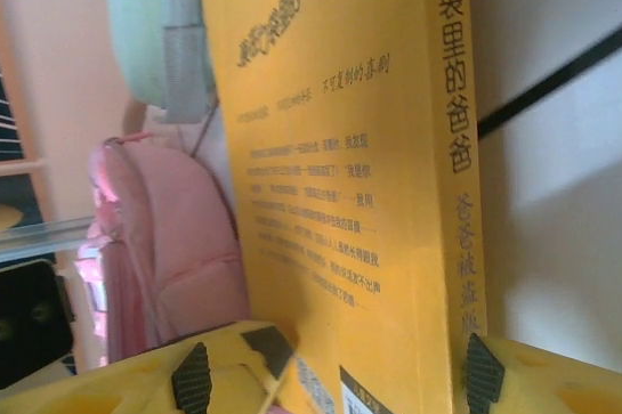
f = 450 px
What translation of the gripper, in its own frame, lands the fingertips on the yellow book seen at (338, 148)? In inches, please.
0.1 inches to the right, 1.1 inches up and 2.0 inches forward in the gripper frame.
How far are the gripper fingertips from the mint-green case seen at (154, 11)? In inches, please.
8.1 inches from the fingertips.
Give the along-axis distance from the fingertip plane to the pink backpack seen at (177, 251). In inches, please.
Still 6.1 inches.
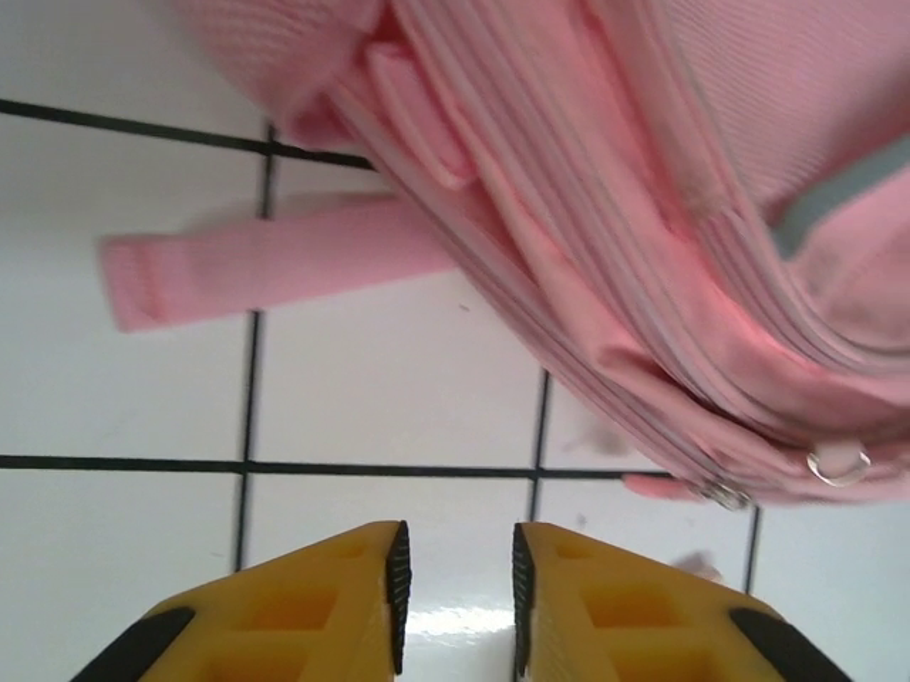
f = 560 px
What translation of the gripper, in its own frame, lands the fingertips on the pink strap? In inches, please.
2.3 inches to the left, 0.7 inches up and 3.8 inches forward in the gripper frame.
